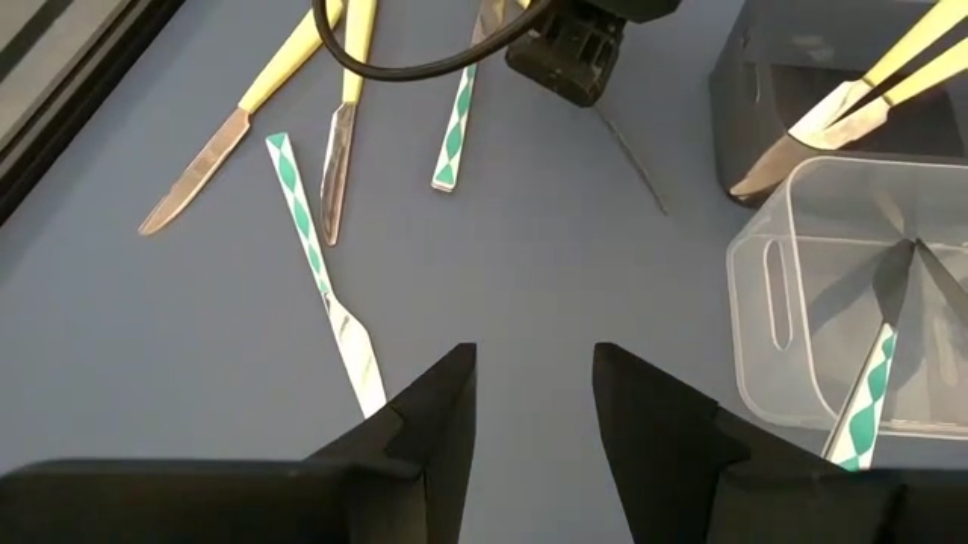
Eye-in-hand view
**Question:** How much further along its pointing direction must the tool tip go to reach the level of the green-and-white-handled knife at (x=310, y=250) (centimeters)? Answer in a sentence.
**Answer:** Looking down the gripper's axis, the fingertips are behind the green-and-white-handled knife at (x=310, y=250) by 19.9 centimeters.

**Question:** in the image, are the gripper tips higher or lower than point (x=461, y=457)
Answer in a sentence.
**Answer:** In the image, the gripper tips appear higher than point (x=461, y=457).

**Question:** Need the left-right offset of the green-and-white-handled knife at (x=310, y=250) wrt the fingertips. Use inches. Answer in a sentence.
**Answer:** Seen from the wrist camera, the green-and-white-handled knife at (x=310, y=250) is offset from the fingertips by 4.8 inches left.

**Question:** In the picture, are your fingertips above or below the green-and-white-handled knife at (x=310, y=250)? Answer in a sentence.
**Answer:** In the picture, the fingertips are below the green-and-white-handled knife at (x=310, y=250).

